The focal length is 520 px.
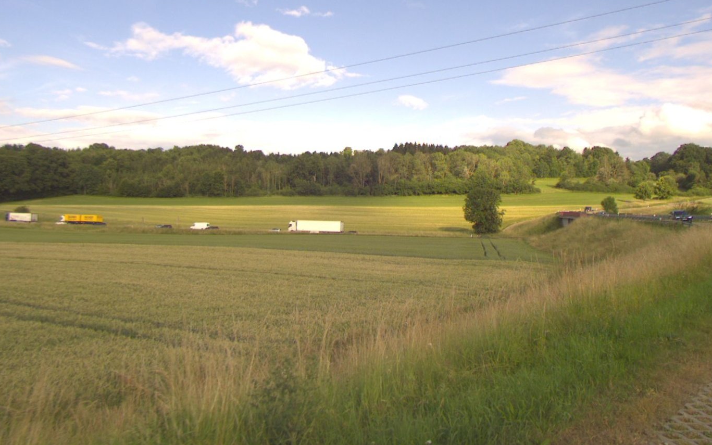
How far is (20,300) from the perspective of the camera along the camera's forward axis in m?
24.1

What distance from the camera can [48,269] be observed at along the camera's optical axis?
37143 mm

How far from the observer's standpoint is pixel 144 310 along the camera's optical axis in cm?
2393

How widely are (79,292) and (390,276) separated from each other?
2298cm

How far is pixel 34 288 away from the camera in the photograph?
27306 millimetres

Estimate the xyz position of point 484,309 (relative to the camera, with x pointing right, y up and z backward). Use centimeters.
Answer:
(704, -463, -2884)

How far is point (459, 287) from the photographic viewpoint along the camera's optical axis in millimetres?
36626

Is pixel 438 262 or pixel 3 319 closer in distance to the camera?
pixel 3 319

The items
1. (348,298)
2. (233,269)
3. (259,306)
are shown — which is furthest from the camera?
(233,269)

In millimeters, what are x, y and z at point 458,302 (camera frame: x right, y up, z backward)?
(5691, -4295, -29263)

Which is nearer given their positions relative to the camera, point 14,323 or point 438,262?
point 14,323

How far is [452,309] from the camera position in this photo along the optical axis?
1060 inches

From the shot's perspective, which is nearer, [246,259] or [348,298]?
[348,298]

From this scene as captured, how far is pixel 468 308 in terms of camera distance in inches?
1118

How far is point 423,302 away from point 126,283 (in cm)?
1764

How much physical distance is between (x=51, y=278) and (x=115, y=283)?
4958 millimetres

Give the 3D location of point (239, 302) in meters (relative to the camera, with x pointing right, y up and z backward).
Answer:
(-6.09, -4.03, -26.93)

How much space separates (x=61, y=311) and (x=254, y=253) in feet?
137

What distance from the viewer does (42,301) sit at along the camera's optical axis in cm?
2388

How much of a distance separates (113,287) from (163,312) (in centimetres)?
797

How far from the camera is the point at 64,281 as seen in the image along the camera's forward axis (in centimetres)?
3117

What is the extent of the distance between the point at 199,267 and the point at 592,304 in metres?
38.1

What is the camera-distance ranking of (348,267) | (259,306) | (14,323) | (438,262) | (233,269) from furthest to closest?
(438,262)
(348,267)
(233,269)
(259,306)
(14,323)
